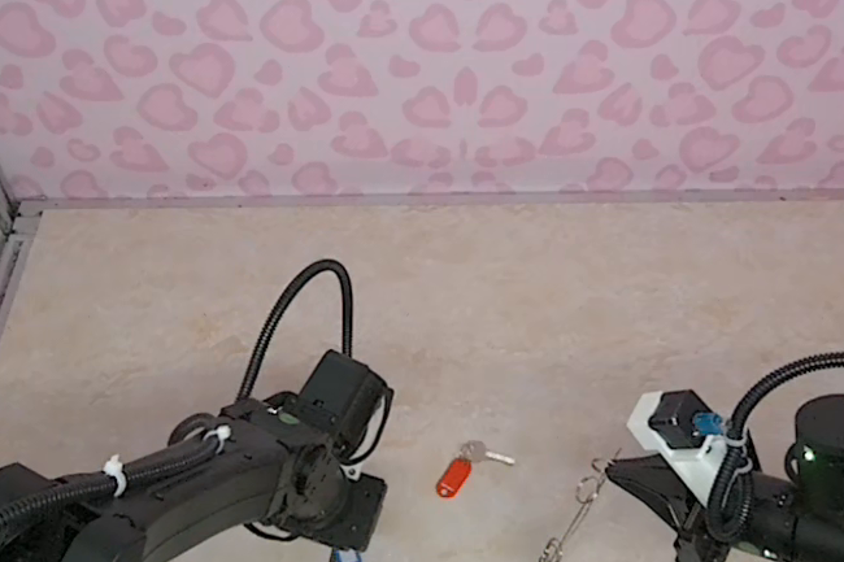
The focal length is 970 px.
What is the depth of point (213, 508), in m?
0.596
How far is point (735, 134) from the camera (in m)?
1.194
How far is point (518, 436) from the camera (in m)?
1.017
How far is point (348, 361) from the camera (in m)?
0.772
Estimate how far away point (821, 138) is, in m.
1.204
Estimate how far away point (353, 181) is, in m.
1.251
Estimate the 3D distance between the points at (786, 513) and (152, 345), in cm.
70.8
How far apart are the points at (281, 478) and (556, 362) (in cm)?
48.8
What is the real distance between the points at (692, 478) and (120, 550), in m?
0.386
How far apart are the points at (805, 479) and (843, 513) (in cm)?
2.9
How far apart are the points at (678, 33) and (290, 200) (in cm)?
51.3
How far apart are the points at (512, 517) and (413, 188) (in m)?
0.467
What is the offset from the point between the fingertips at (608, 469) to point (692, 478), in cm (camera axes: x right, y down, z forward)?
3.8, -1.3, -10.0
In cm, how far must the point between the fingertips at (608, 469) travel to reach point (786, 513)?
15.0
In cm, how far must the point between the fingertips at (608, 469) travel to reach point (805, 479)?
17.6
